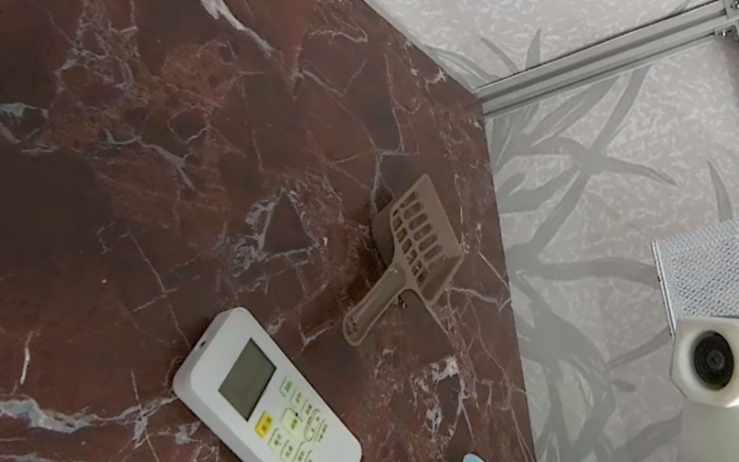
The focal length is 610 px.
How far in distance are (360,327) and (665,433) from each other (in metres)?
0.434

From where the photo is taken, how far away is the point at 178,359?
366mm

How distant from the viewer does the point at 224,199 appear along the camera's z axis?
0.417 metres

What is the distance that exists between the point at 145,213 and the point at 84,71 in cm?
7.1

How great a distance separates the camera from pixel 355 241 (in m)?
0.514

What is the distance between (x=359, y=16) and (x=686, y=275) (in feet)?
1.336

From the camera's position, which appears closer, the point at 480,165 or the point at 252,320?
the point at 252,320

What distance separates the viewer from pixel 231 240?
41.5cm

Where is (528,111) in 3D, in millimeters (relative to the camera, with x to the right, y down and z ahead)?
(222, -158, 842)

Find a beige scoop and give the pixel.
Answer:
(404, 250)

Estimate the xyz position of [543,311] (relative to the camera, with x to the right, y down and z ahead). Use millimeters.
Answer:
(228, 100, 782)

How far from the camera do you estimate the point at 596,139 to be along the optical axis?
77.7 cm

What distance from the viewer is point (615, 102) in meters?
0.769

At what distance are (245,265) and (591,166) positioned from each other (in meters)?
0.518

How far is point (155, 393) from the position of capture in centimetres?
35.1

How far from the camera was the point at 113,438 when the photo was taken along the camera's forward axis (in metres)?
0.329

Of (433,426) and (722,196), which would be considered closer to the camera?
(433,426)
